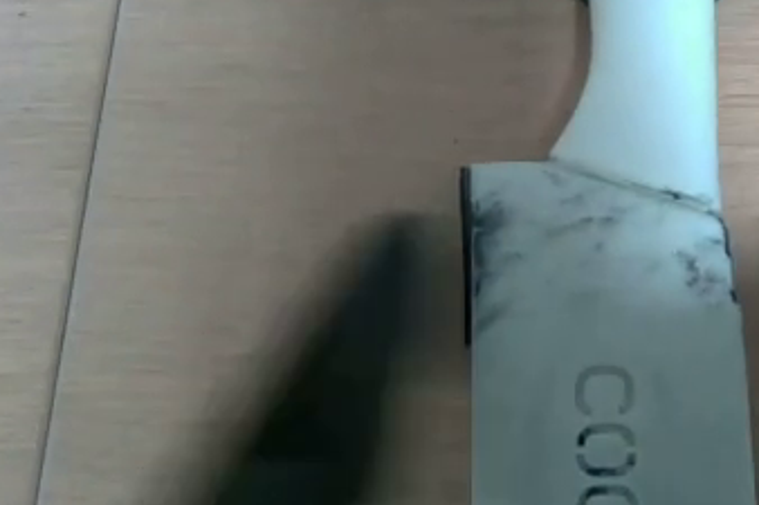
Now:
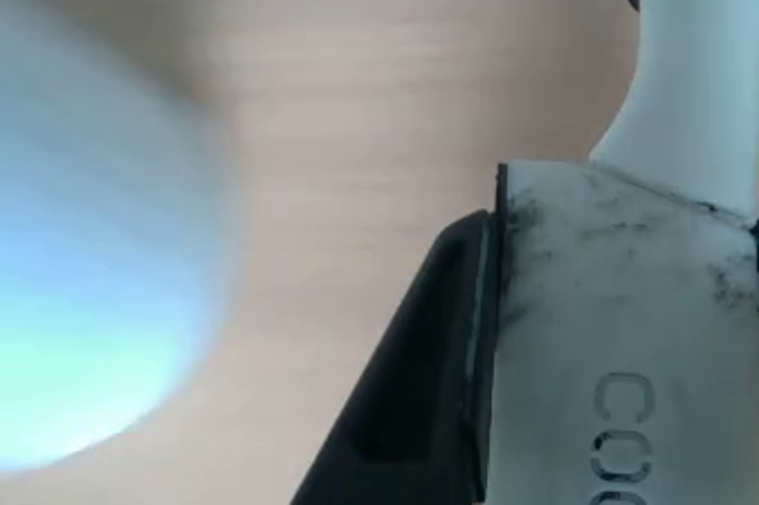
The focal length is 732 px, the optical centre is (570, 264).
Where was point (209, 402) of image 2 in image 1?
out of view
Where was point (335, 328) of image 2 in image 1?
out of view
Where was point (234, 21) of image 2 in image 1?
out of view
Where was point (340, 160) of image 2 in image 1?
out of view
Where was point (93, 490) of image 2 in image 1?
out of view
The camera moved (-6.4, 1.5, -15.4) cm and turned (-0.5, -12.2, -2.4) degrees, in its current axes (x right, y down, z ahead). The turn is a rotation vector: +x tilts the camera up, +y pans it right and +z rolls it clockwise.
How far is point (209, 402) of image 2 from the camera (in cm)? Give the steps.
Match in image 1: out of view, so can't triangulate
Depth ≈ 30.8 cm
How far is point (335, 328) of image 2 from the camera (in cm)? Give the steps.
Match in image 1: out of view, so can't triangulate
Depth ≈ 31.0 cm
